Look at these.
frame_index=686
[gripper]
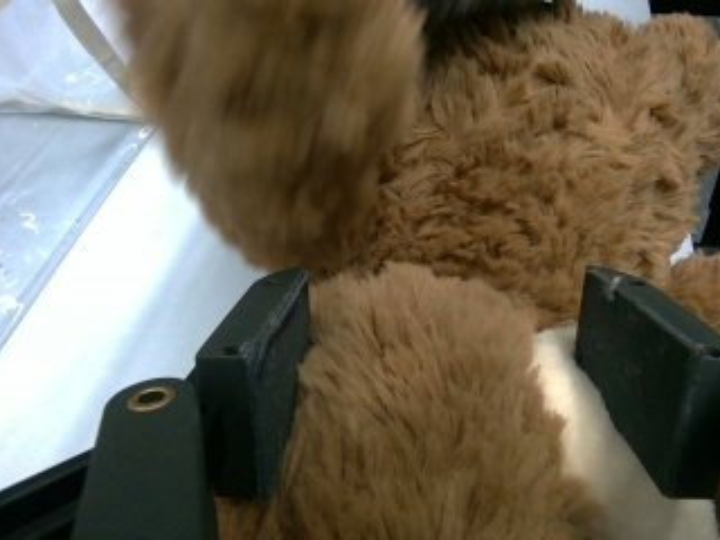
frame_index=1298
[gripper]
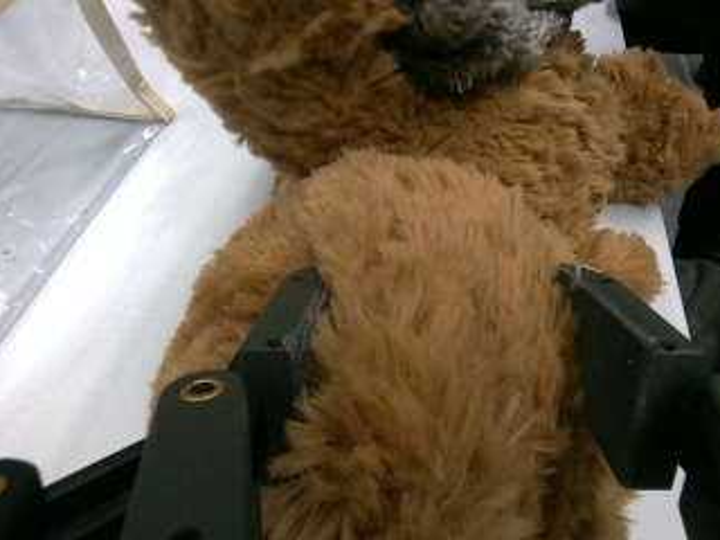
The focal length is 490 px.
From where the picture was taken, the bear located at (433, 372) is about 8 cm away.
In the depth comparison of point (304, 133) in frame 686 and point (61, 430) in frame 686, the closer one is point (304, 133) in frame 686.
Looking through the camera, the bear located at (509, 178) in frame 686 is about 14 cm away.
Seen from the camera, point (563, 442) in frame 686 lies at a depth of 9 cm.
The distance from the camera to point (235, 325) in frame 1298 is 11 cm.
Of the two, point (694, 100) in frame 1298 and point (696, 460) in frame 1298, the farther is point (694, 100) in frame 1298.
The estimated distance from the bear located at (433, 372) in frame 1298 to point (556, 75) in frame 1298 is 14 cm.
